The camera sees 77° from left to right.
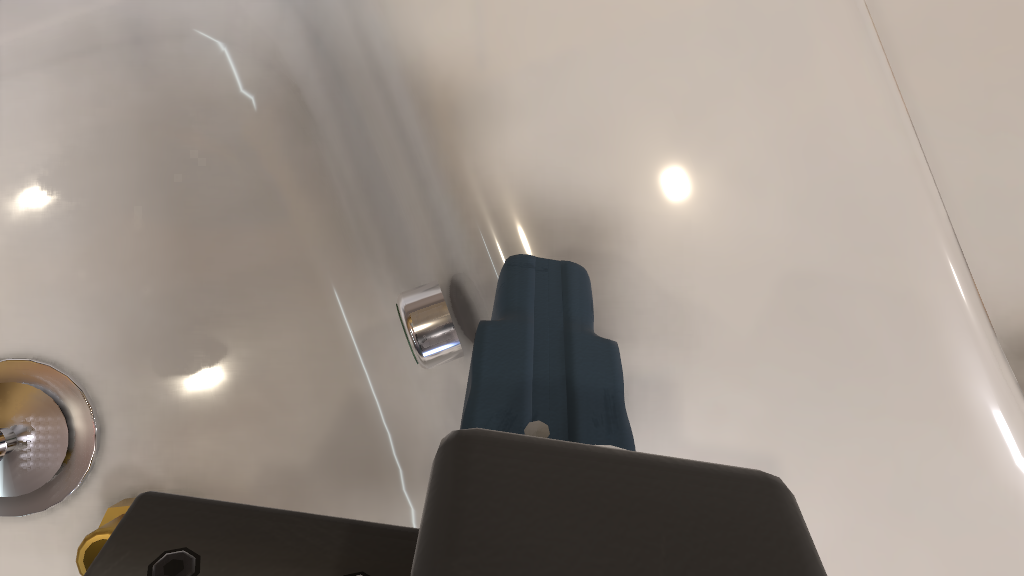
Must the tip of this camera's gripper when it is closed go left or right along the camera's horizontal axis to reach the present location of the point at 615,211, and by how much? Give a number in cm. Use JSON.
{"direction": "right", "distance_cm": 2.1}

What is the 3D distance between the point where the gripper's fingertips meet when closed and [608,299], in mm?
23

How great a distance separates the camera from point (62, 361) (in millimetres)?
257

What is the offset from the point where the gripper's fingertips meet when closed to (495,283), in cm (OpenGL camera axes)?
(-1.1, 0.6, -1.4)

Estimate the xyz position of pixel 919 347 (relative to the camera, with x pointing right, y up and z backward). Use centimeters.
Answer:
(11.0, -1.6, -17.5)

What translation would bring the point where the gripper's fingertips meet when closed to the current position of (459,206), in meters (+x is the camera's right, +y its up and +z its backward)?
(-0.020, 0.026, -0.015)

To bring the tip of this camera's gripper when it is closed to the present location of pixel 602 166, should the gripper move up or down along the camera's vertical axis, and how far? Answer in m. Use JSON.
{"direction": "up", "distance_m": 0.037}

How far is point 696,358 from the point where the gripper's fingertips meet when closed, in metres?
0.047

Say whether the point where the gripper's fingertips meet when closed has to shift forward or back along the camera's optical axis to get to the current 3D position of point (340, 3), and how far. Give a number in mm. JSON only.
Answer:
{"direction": "forward", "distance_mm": 35}

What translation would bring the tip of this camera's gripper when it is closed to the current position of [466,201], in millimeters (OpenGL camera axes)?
(-18, 27, -14)

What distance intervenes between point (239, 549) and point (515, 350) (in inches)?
2.37

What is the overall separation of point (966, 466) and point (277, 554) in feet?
0.602

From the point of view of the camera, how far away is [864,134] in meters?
0.176

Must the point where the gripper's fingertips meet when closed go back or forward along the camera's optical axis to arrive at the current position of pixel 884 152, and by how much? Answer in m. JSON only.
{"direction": "forward", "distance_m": 0.019}

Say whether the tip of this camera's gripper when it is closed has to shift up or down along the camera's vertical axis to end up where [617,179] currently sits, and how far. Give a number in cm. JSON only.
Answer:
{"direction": "up", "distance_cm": 3.3}

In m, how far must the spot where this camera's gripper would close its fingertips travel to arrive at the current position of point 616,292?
0.025

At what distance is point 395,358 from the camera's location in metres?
0.250

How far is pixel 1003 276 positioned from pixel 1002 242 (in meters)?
0.015

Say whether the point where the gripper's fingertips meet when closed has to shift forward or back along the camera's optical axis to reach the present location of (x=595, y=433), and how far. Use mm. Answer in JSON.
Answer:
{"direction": "back", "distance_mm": 56}

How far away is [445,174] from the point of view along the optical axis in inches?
6.84
